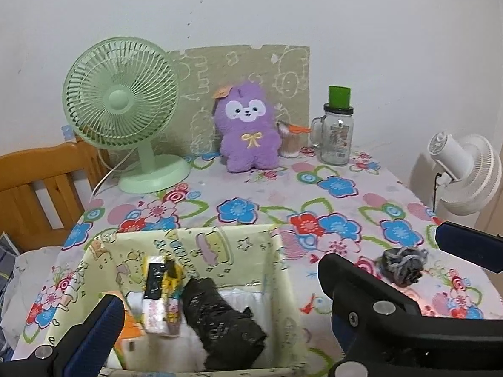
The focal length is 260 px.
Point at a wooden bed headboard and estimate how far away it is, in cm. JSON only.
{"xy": [10, 191], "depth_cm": 63.8}
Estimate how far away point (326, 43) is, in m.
0.53
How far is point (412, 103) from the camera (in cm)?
61.9
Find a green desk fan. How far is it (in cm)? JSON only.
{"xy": [127, 105], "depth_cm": 38.7}
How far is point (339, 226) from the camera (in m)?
0.40
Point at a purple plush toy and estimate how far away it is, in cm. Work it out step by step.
Pixel: (249, 130)
Edges: (218, 132), (275, 122)
Size in pixels = √((275 - 218)² + (132 - 122)²) = 58 px
Actual size ≈ 13.1 cm
Distance = focal length · actual size / size in pixels = 260 · 13.1 / 58 = 58.7 cm
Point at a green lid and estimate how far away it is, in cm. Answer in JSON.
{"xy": [339, 96], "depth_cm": 48.9}
